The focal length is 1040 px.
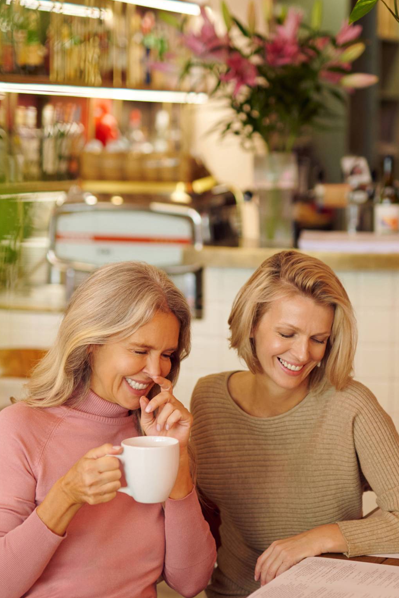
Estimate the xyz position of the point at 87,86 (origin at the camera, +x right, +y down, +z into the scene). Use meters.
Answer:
(-0.63, -1.18, 5.89)

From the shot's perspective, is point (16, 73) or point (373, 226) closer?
point (16, 73)

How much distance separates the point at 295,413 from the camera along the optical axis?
1.95 meters

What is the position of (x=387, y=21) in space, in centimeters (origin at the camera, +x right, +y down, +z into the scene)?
(135, -199, 762)

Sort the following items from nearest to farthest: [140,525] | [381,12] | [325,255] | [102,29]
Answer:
[140,525] → [325,255] → [102,29] → [381,12]

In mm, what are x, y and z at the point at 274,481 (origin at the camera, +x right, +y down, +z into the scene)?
(141, 341, 1933)

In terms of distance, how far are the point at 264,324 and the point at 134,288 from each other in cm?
36

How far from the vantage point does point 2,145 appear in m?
0.41

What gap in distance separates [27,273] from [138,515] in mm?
1289

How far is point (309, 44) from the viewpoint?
3.86 meters

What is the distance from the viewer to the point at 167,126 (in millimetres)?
6557

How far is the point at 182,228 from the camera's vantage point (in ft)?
13.4

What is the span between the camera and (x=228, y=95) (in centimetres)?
397

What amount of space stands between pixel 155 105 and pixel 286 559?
5.35m

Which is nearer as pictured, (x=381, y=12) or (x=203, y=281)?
(x=203, y=281)

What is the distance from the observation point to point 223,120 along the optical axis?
3.95 m

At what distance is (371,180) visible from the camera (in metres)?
4.51

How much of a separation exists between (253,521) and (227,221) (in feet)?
7.53

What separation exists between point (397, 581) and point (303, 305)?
0.60 metres

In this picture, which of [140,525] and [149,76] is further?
[149,76]

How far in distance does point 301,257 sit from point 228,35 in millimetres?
2071

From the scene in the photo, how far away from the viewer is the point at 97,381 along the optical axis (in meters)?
1.74

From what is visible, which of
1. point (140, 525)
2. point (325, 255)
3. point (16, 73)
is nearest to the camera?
point (16, 73)
